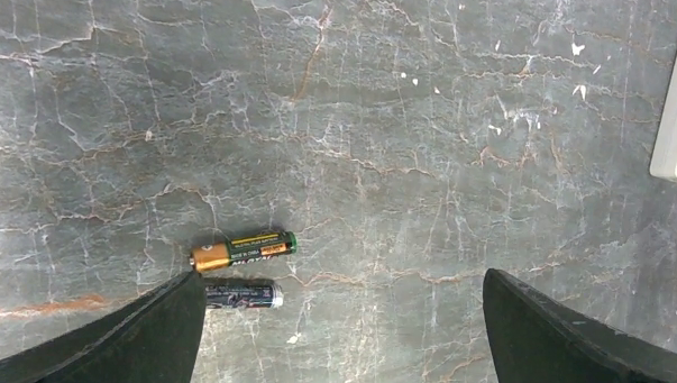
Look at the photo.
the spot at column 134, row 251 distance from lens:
18.1 cm.
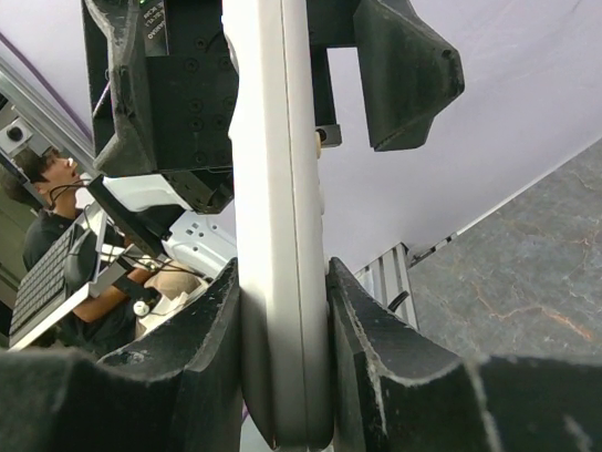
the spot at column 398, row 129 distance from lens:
17.4 cm.
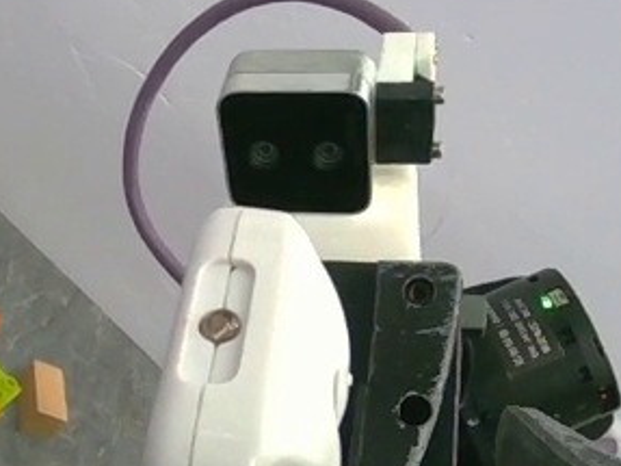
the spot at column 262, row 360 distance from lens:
10.8 cm.
